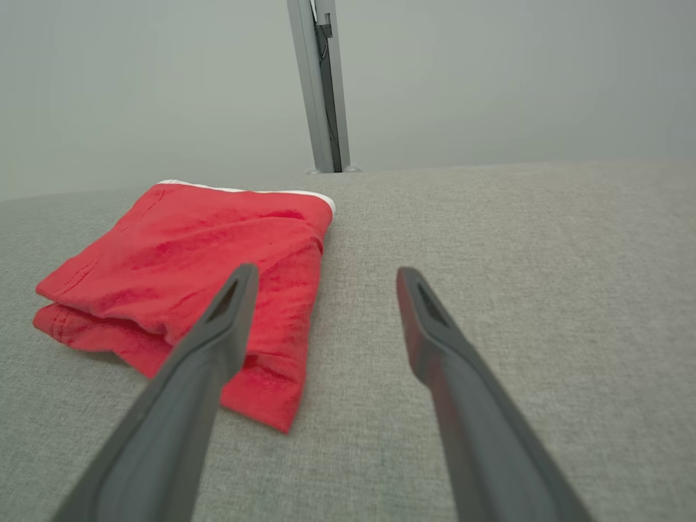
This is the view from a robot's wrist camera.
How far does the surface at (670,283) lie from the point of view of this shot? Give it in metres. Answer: 0.206 metres
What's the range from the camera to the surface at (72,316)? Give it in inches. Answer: 7.3 inches
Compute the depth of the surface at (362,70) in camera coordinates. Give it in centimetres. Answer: 59.1 centimetres
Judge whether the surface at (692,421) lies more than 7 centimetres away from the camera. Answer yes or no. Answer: yes
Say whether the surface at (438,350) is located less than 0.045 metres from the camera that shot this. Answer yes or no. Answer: no
